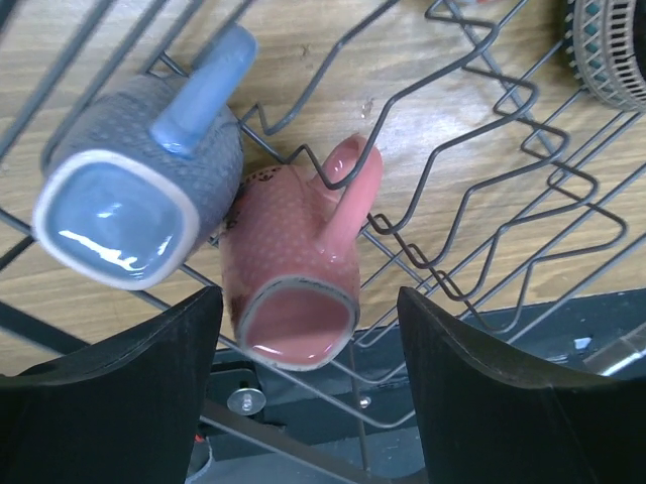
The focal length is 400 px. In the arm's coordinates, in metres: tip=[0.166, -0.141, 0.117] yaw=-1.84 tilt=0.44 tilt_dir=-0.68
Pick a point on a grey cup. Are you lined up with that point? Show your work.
Grey cup: pixel (136, 202)
Where the gripper would land: (308, 296)
Offset right in the picture ≈ -0.052 m
Offset up in the picture ≈ 0.044 m
Picture right, in the arm's axes = (cos(yaw), sin(yaw)) = (cos(-1.84), sin(-1.84)) = (-0.266, -0.964)
Picture up, in the arm's axes = (-sin(yaw), cos(yaw)) = (0.964, -0.266)
Move = offset right × picture right + offset up × picture up = -0.052 × (-0.266, -0.964) + 0.044 × (0.964, -0.266) = (0.056, 0.038) m
Goal = tip + move = (0.166, -0.141) + (0.056, 0.038) = (0.222, -0.103) m
Length of the move = √(0.056² + 0.038²) = 0.068 m
Lined up (within 0.02 m)? 0.068 ≥ 0.02, so no
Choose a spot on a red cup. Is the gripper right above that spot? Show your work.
Red cup: pixel (298, 277)
Where the gripper would land: (308, 296)
Offset right in the picture ≈ -0.004 m
Offset up in the picture ≈ 0.012 m
Picture right, in the arm's axes = (cos(yaw), sin(yaw)) = (cos(-1.84), sin(-1.84)) = (-0.266, -0.964)
Picture up, in the arm's axes = (-sin(yaw), cos(yaw)) = (0.964, -0.266)
Move = offset right × picture right + offset up × picture up = -0.004 × (-0.266, -0.964) + 0.012 × (0.964, -0.266) = (0.013, 0.001) m
Goal = tip + move = (0.166, -0.141) + (0.013, 0.001) = (0.179, -0.140) m
Length of the move = √(0.013² + 0.001²) = 0.013 m
Lined up (within 0.02 m)? 0.013 < 0.02, so yes
